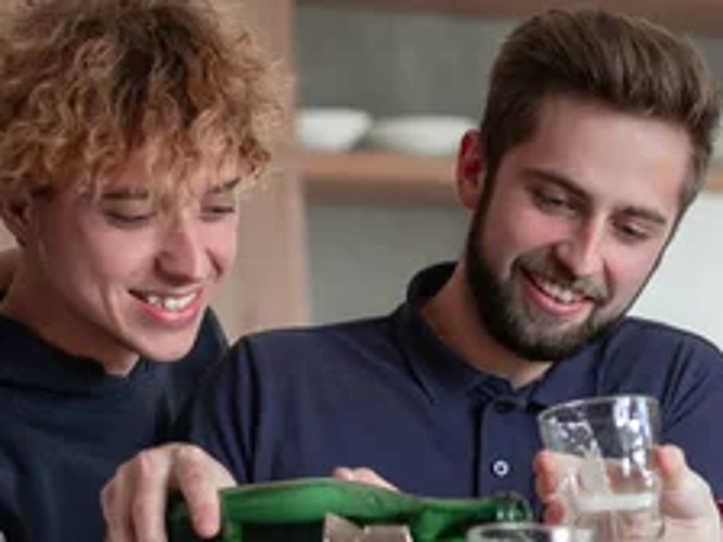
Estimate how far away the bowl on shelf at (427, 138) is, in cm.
387.8
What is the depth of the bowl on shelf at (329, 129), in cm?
379.9
